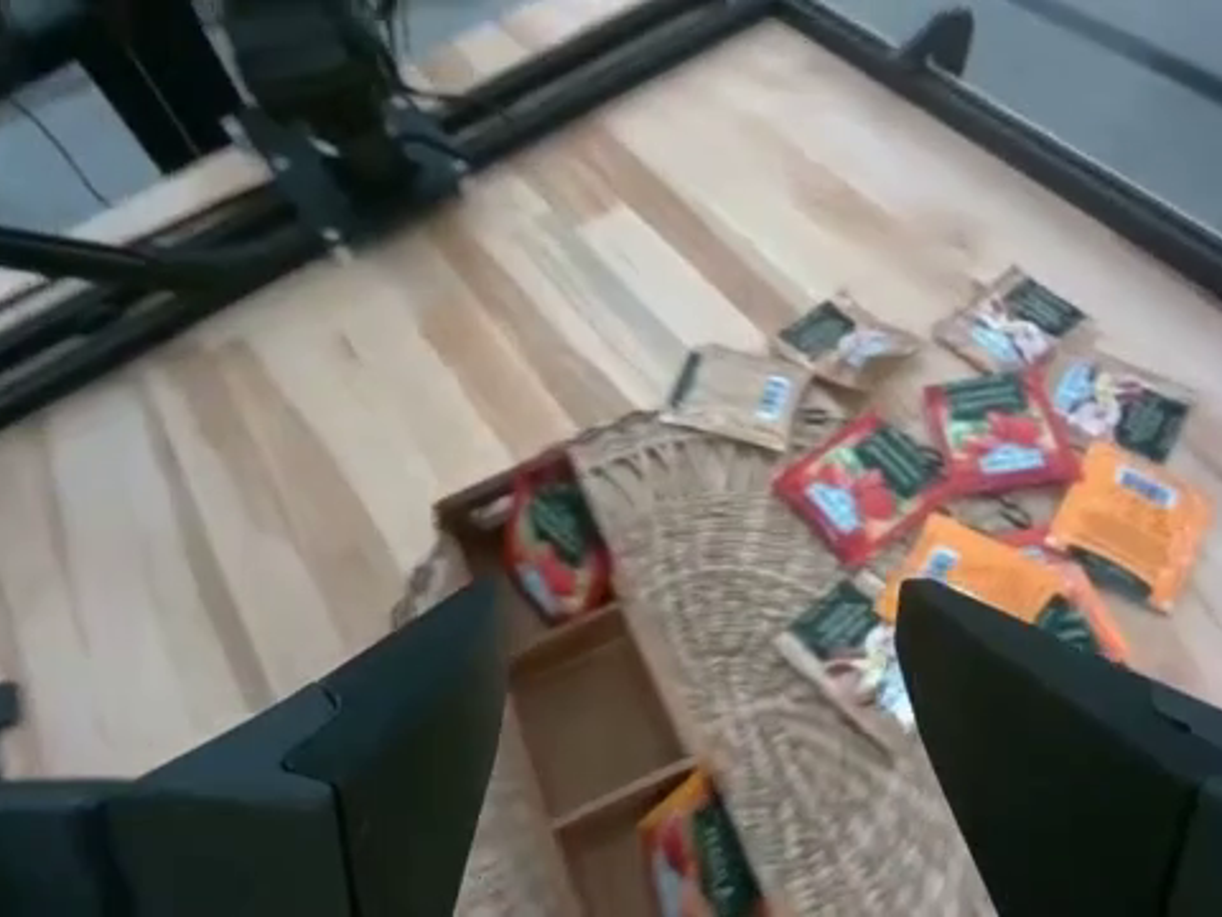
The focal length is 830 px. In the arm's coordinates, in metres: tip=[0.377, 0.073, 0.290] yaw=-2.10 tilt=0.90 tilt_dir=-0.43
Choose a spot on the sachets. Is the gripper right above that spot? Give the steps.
Sachets: pixel (983, 472)
Spot straight below the gripper: (729, 825)
Error right in the picture: about 0.147 m
Error up in the picture: about 0.183 m
Picture right, in the arm's axes = (cos(yaw), sin(yaw)) = (cos(-2.10), sin(-2.10)) = (-0.505, -0.863)
Picture up, in the arm's axes = (-sin(yaw), cos(yaw)) = (0.863, -0.505)
Move = error right * picture right + error up * picture up = 0.147 * (-0.505, -0.863) + 0.183 * (0.863, -0.505) = (0.084, -0.219) m
Target = tip + move = (0.377, 0.073) + (0.084, -0.219) = (0.461, -0.146) m
Distance to move = sqrt(0.084^2 + (-0.219)^2) = 0.235 m
Lined up (within 0.02 m)? 0.235 >= 0.02, so no
